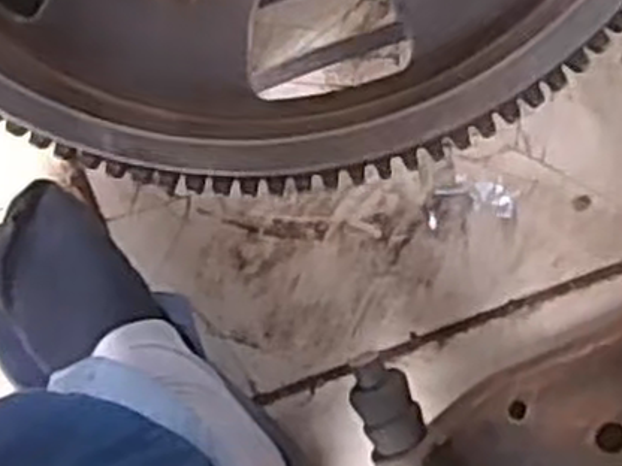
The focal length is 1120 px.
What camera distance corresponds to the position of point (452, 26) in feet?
1.20

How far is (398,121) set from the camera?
1.135 feet

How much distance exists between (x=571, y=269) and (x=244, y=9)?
14.85 inches

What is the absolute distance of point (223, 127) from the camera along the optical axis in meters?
0.36

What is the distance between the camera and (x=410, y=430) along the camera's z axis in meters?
0.65

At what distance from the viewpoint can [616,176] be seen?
68.5 centimetres

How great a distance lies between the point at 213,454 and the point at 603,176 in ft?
0.97

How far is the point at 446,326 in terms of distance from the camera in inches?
27.41

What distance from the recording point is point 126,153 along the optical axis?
350 millimetres

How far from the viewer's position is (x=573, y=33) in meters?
0.34

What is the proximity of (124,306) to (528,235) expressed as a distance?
0.815 ft

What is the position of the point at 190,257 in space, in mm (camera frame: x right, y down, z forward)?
(-75, 15, 702)

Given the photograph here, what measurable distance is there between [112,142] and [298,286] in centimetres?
35.7

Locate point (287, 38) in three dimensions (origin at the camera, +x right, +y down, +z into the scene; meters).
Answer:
(-0.014, -0.119, 0.687)

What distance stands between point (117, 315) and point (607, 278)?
29.8cm

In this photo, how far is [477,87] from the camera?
34.4 centimetres

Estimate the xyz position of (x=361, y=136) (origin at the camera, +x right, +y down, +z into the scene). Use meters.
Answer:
(0.016, -0.030, 0.348)
